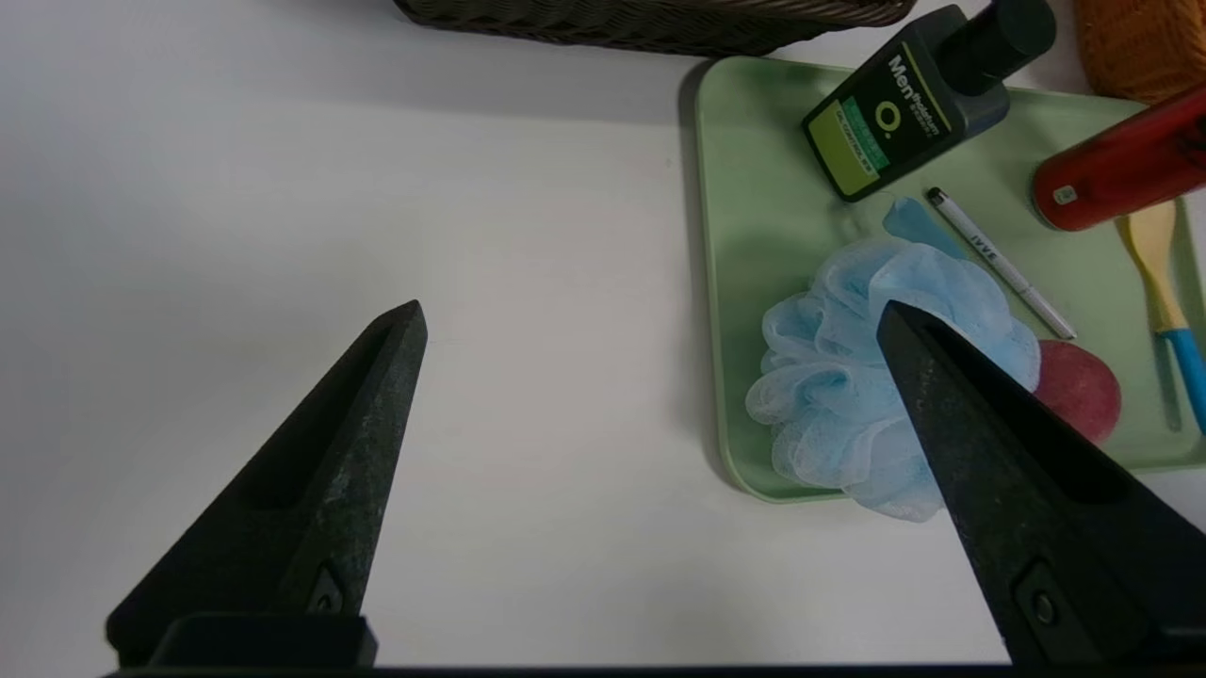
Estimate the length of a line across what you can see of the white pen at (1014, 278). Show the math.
Actual size ≈ 13.9 cm
Opposite edges: (930, 189), (1072, 339)
Apparent size = sqrt((1072 - 930)^2 + (339 - 189)^2) = 207 px
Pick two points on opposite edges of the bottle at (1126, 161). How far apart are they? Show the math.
Actual size ≈ 5.3 cm
Opposite edges: (1111, 127), (1146, 206)
Apparent size = sqrt((1146 - 1111)^2 + (206 - 127)^2) = 86 px
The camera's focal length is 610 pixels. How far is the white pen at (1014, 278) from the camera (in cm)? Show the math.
Depth = focal length * actual size / apparent size = 610 * 13.9 / 207 = 41.0 cm
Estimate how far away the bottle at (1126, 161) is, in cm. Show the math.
Depth = focal length * actual size / apparent size = 610 * 5.3 / 86 = 37.6 cm
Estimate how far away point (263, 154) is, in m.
0.315
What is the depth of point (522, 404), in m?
0.325
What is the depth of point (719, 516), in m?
0.339
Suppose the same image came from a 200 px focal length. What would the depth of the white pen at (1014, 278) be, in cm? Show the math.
Depth = focal length * actual size / apparent size = 200 * 13.9 / 207 = 13.4 cm
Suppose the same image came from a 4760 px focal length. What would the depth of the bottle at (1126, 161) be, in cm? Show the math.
Depth = focal length * actual size / apparent size = 4760 * 5.3 / 86 = 293.3 cm
